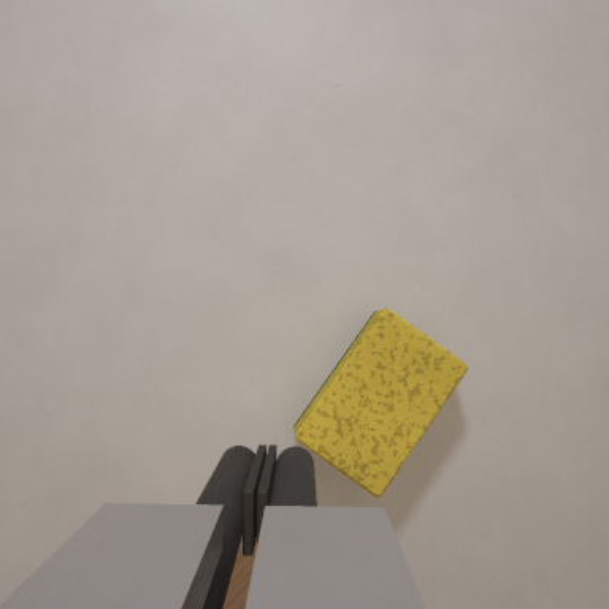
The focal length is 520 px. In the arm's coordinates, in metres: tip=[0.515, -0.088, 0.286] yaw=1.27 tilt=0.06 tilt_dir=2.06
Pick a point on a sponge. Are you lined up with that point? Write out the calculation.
Sponge: at (379, 400)
Going straight down, the gripper lands at: (274, 392)
Offset right in the picture ≈ 0.066 m
Offset up in the picture ≈ 0.000 m
Picture right, in the arm's axes = (cos(yaw), sin(yaw)) = (cos(1.27), sin(1.27)) = (0.296, 0.955)
Picture up, in the arm's axes = (-sin(yaw), cos(yaw)) = (-0.955, 0.296)
Move = offset right × picture right + offset up × picture up = 0.066 × (0.296, 0.955) + 0.000 × (-0.955, 0.296) = (0.020, 0.063) m
Target = tip + move = (0.515, -0.088) + (0.020, 0.063) = (0.535, -0.025) m
Distance to move = √(0.020² + 0.063²) = 0.066 m
Lined up (within 0.02 m)? 0.066 ≥ 0.02, so no
